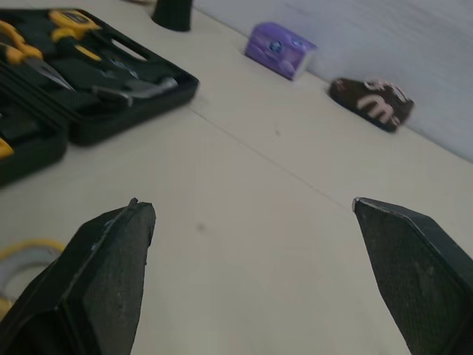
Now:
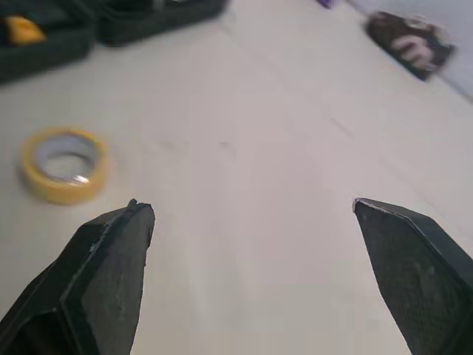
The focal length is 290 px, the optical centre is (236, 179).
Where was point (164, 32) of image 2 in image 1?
[136, 125]
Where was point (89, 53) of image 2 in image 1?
[62, 156]
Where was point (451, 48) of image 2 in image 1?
[412, 103]
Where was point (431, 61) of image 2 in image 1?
[394, 115]
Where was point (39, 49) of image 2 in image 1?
[9, 161]
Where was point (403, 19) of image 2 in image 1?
[362, 82]
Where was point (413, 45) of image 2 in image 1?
[375, 103]
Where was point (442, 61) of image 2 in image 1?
[406, 115]
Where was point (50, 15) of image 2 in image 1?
[24, 128]
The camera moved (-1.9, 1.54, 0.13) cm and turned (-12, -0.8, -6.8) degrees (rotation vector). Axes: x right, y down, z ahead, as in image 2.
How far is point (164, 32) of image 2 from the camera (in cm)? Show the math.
Same point in image 1: (136, 125)
Lens distortion: small
With the camera's turn undone = (136, 125) rotated by (12, 0.8, 6.8) degrees = (145, 47)
Disparity in x = 145 − 164 = -19 px
Pixels from centre = 145 − 236 = -91 px
Depth = (focal length × move right − pixels from centre × move ahead) / disparity = (290 × (-1.9) − (-91) × 0.13) / (-19) = (-551 − (-11.83)) / (-19) = -539.17 / (-19) = 28.4 cm
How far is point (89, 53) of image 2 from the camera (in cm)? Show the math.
Same point in image 1: (62, 156)
Lens distortion: small
With the camera's turn undone = (62, 156) rotated by (12, 0.8, 6.8) degrees = (67, 72)
Disparity in x = 67 − 89 = -22 px
Pixels from centre = 67 − 236 = -169 px
Depth = (focal length × move right − pixels from centre × move ahead) / disparity = (290 × (-1.9) − (-169) × 0.13) / (-22) = (-551 − (-21.97)) / (-22) = -529.03 / (-22) = 24.0 cm
